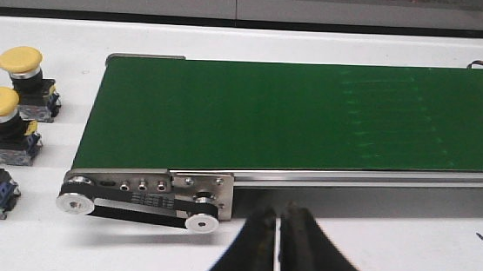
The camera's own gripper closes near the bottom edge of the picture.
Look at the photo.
Query: The yellow button at [20, 58], left or right of the fingertips, and how much, in millimeters? No need to be exact. Say it as you would aloud.
Result: left by two hundred forty-four millimetres
Query: Let me know the depth of the yellow button at [20, 58]. (in millimeters) No need to be exact. Say it as you would aloud.
Result: four hundred seventeen millimetres
